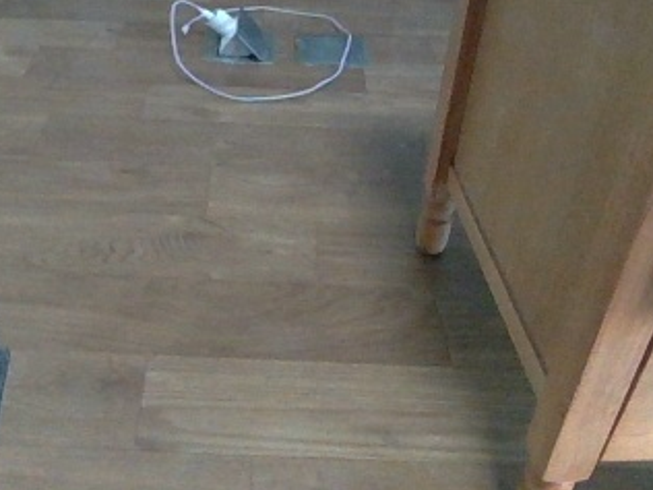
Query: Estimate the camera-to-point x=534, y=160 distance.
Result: 66.3 centimeters
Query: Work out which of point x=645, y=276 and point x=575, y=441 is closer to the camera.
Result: point x=645, y=276
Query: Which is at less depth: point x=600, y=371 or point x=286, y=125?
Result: point x=600, y=371
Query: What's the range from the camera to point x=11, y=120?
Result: 116.3 centimeters
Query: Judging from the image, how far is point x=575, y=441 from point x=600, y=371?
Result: 7.8 centimeters
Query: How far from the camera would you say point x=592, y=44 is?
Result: 54.1 centimeters
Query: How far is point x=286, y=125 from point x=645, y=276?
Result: 77.6 centimeters
